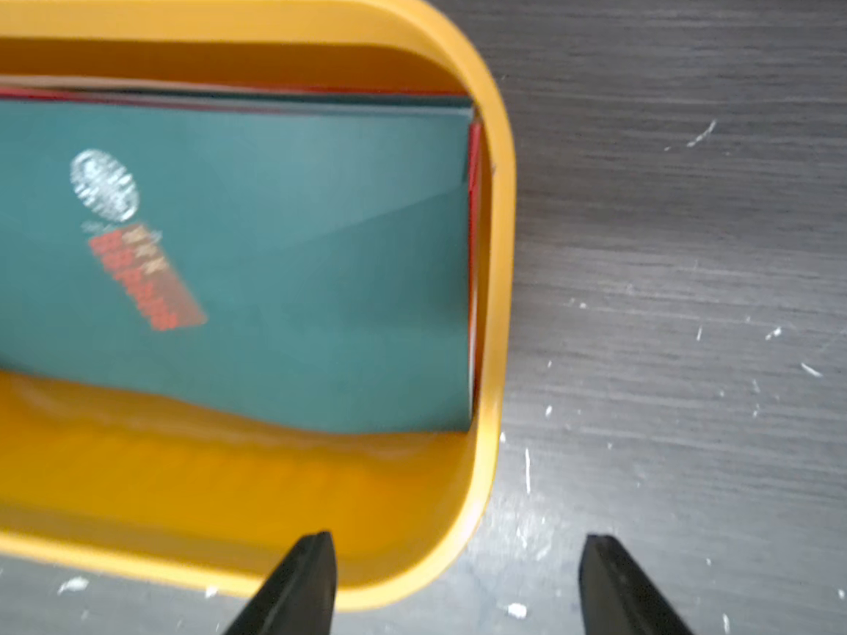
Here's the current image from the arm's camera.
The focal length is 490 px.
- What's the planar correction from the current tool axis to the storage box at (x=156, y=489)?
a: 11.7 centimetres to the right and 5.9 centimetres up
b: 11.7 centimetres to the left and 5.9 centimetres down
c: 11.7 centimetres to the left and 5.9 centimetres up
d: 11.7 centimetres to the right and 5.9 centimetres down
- b
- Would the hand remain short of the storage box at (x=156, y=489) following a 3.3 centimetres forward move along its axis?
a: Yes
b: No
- a
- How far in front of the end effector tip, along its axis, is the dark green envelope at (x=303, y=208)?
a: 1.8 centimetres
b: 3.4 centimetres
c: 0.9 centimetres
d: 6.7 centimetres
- d
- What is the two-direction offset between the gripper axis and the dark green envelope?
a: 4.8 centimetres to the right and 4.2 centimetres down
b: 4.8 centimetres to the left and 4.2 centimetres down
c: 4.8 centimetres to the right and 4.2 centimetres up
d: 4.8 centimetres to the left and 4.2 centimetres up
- d
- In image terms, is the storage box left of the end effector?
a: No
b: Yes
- b
